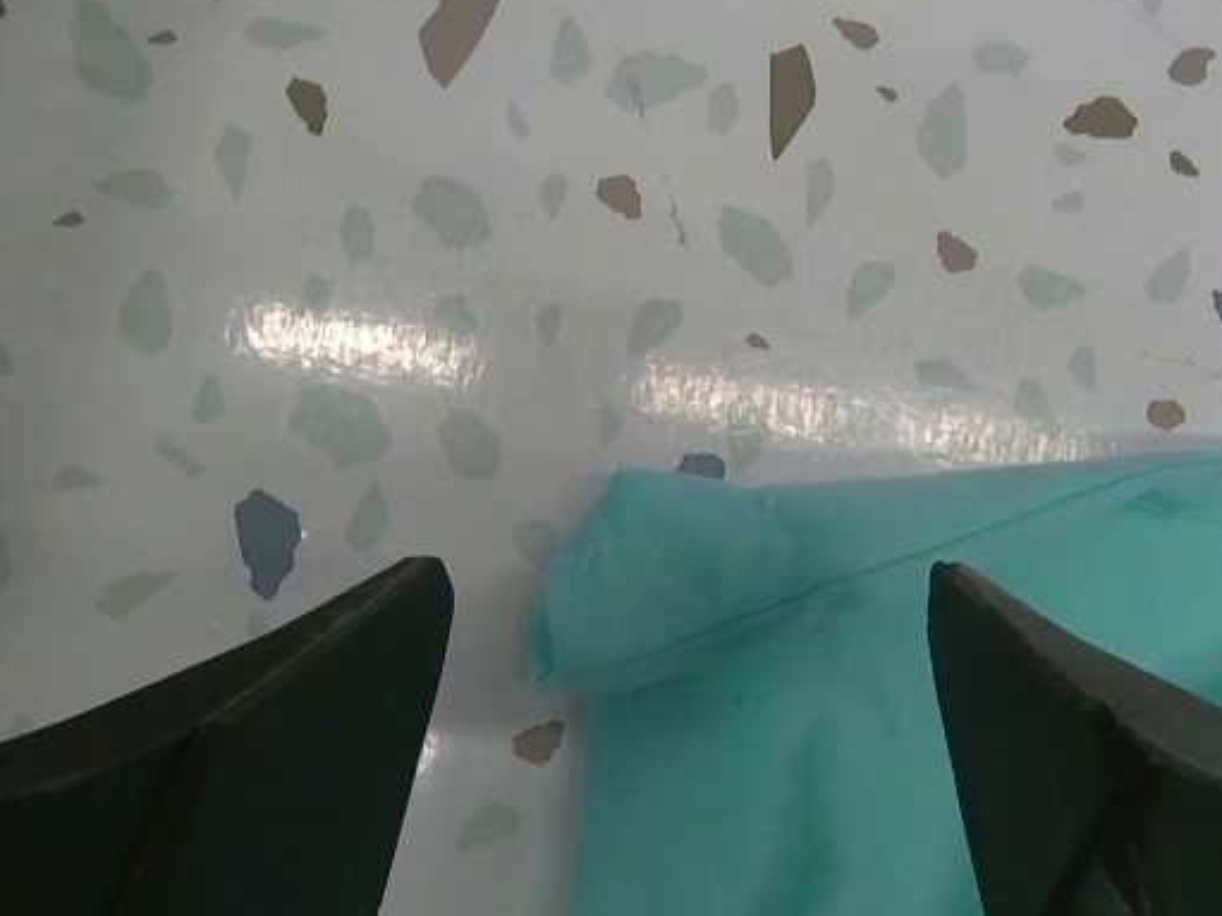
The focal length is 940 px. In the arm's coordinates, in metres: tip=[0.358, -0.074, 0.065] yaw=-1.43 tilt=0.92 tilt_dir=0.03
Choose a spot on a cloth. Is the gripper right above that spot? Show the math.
Cloth: at (773, 847)
Where the gripper would land: (659, 561)
Offset right in the picture ≈ 0.026 m
Offset up in the picture ≈ -0.063 m
Picture right, in the arm's axes = (cos(yaw), sin(yaw)) = (cos(-1.43), sin(-1.43)) = (0.140, -0.990)
Picture up, in the arm's axes = (-sin(yaw), cos(yaw)) = (0.990, 0.140)
Move = offset right × picture right + offset up × picture up = 0.026 × (0.140, -0.990) + (-0.063) × (0.990, 0.140) = (-0.059, -0.035) m
Target = tip + move = (0.358, -0.074) + (-0.059, -0.035) = (0.299, -0.109) m
Distance to move = √((-0.059)² + (-0.035)²) = 0.069 m
Lined up (within 0.02 m)? 0.069 ≥ 0.02, so no
